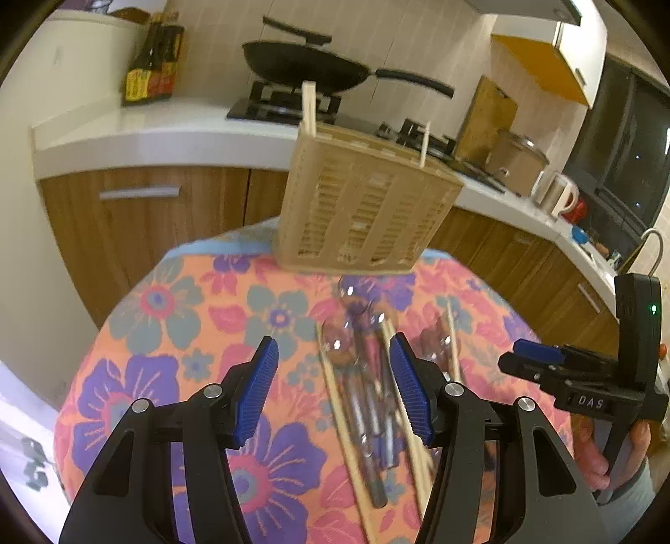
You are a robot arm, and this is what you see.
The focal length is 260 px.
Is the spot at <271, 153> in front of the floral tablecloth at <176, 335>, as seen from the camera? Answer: No
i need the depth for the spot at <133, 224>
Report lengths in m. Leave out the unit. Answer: 0.322
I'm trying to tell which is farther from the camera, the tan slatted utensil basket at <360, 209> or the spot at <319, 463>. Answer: tan slatted utensil basket at <360, 209>
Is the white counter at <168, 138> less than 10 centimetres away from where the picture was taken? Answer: No
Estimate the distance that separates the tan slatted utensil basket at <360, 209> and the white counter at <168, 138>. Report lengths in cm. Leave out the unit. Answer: 27.0
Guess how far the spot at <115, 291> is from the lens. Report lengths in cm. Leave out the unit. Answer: 38.8
